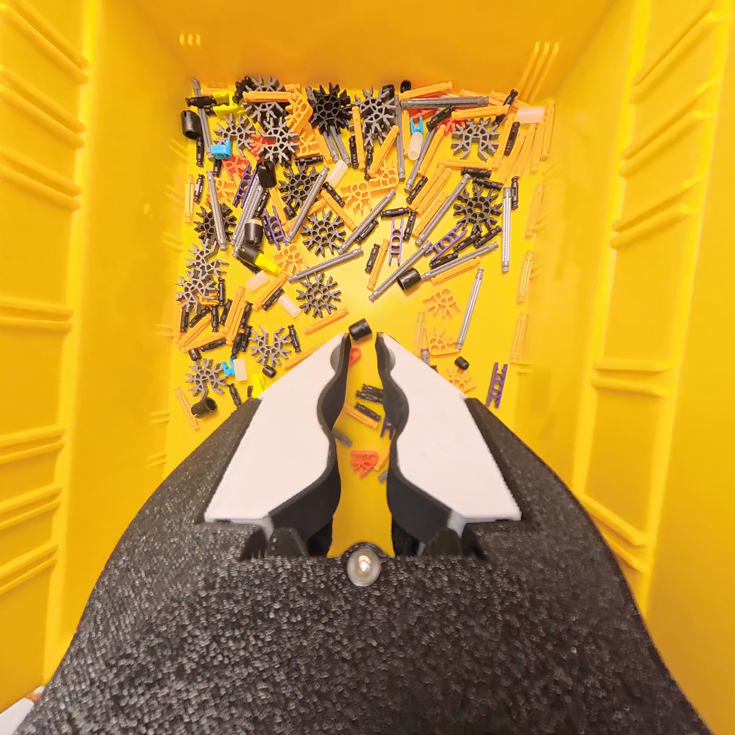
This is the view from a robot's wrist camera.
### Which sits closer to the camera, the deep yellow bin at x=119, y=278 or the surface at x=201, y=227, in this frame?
deep yellow bin at x=119, y=278

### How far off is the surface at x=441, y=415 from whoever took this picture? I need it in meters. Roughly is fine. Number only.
0.09

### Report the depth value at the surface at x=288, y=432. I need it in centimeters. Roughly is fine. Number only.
8

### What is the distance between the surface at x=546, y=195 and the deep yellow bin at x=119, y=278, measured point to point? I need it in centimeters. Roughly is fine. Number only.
20

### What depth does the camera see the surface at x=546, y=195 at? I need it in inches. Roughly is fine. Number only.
6

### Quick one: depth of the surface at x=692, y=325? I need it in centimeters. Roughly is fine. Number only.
8

